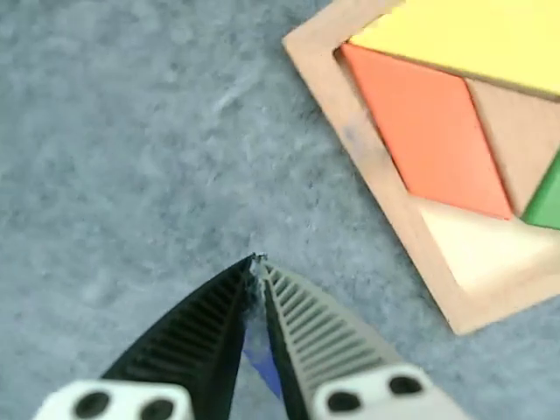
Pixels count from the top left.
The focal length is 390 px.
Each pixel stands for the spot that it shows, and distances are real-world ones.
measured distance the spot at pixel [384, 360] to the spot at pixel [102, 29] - 11.6 cm
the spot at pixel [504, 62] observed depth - 10.7 cm
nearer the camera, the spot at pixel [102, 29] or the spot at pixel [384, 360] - the spot at pixel [384, 360]
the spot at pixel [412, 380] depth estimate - 7.7 cm
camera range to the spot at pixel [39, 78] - 12.2 cm
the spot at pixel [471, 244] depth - 13.8 cm
